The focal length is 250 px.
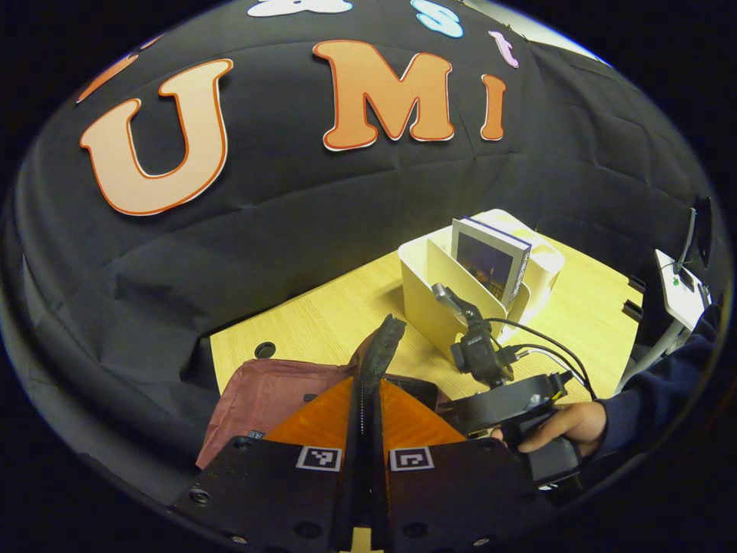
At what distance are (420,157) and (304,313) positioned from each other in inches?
21.48

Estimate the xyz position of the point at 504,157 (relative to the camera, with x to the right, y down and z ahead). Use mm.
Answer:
(495, -493, 693)

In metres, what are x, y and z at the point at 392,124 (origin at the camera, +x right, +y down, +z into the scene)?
(0.055, -0.368, 0.431)

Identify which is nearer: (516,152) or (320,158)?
(320,158)

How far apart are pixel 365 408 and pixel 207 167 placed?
461 millimetres

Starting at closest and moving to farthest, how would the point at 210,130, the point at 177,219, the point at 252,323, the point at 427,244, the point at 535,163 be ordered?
the point at 210,130 → the point at 177,219 → the point at 427,244 → the point at 252,323 → the point at 535,163

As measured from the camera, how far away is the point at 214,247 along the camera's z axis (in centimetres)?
43.5

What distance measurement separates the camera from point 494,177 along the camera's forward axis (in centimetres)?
73.4

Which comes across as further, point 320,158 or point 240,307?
point 240,307

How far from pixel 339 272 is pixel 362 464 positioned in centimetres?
62.8

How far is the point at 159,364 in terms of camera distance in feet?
1.23

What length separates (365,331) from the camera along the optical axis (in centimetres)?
55.8

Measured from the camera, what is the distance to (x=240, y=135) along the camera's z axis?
31.3cm

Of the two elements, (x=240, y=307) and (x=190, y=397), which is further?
(x=240, y=307)

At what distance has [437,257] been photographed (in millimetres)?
498

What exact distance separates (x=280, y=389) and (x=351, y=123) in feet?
1.81

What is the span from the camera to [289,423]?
85 millimetres

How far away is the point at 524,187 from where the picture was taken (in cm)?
88.7

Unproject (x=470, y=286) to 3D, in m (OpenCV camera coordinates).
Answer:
(0.193, 0.020, 0.438)

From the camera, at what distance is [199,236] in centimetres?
40.3

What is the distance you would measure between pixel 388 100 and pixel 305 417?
1.867 feet

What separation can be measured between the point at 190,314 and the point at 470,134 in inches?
37.33

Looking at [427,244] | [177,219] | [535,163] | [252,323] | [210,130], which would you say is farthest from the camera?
[535,163]
